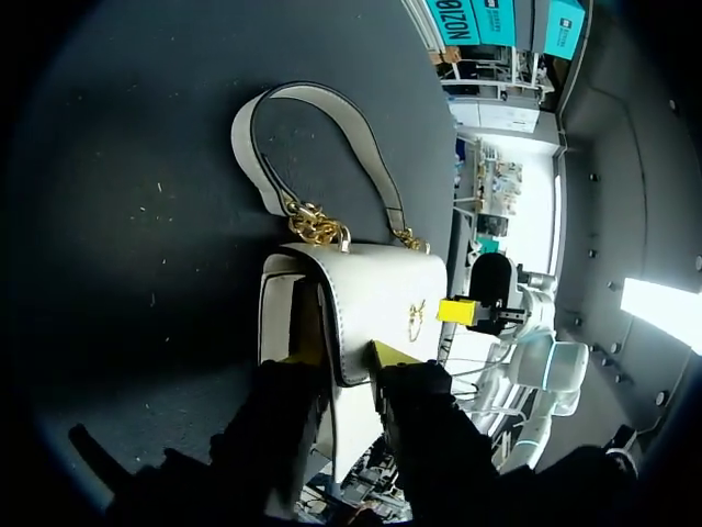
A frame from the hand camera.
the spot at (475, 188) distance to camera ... 398 centimeters
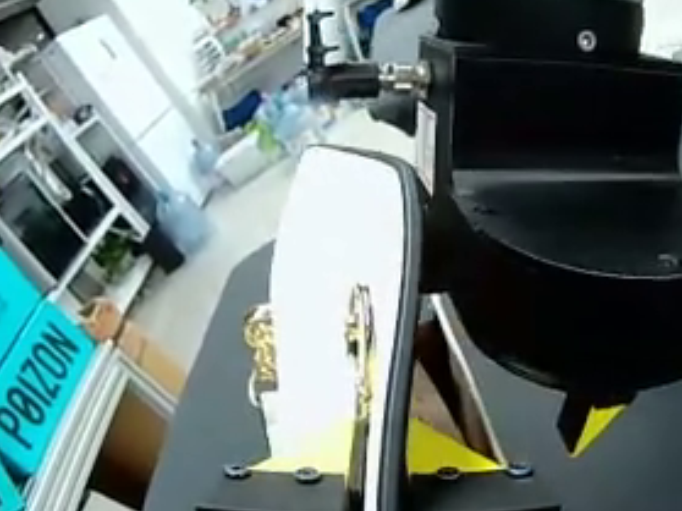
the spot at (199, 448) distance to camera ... 53 centimeters
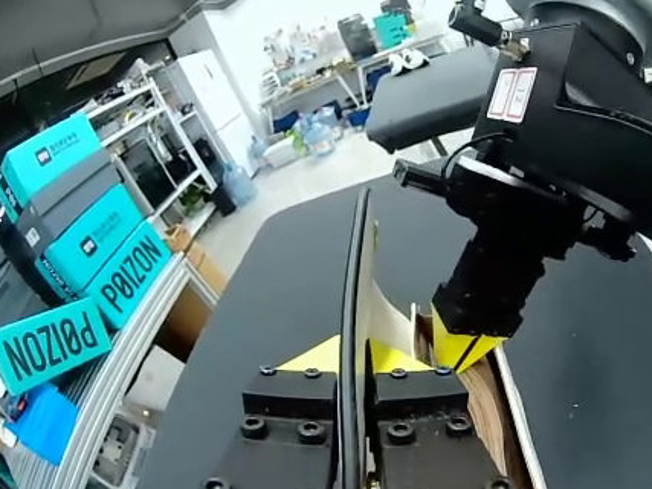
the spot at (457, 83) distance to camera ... 108 centimeters
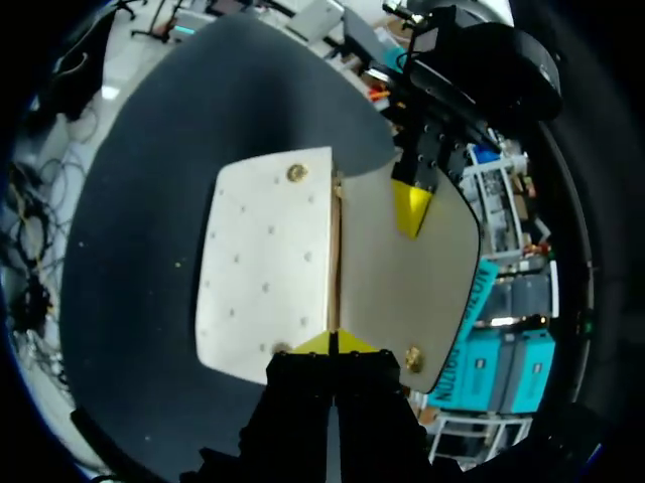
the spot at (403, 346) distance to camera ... 14 centimeters
